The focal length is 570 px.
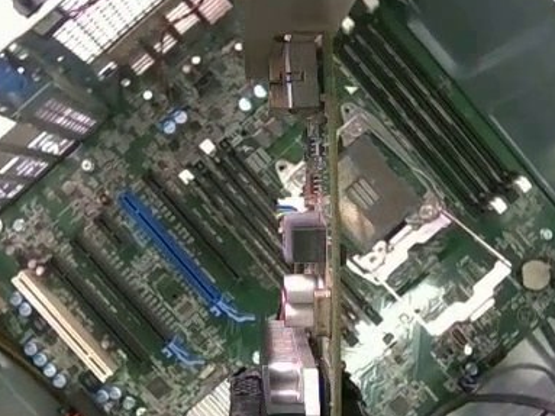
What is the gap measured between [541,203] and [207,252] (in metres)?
0.218

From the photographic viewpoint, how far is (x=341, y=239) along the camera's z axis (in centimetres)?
36.6

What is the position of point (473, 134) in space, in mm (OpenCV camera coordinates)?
(125, -47, 367)

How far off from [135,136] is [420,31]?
0.632 ft

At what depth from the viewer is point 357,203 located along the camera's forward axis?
366mm

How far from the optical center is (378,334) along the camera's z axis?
1.206ft

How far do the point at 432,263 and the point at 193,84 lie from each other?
18.9 cm

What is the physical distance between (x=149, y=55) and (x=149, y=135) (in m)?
0.049

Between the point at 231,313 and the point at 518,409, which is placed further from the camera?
the point at 518,409

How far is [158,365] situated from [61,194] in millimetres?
126

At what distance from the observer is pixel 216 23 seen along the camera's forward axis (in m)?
0.362

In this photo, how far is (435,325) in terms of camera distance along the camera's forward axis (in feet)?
1.052

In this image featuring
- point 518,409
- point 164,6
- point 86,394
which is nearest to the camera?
point 164,6

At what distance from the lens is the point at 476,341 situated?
14.59 inches

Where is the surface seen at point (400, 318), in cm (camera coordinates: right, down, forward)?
(7.9, 7.1, 36.8)

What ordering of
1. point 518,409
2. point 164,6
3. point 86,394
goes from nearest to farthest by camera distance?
point 164,6
point 86,394
point 518,409

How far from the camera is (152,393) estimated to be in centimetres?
36.3

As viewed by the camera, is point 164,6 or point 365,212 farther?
point 365,212

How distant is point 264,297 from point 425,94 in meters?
0.165

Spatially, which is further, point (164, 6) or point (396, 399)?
point (396, 399)

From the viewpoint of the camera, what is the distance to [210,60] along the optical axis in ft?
1.191

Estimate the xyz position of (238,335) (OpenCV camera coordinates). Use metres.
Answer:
(-0.025, 0.082, 0.364)

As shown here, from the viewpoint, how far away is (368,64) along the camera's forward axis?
0.365m
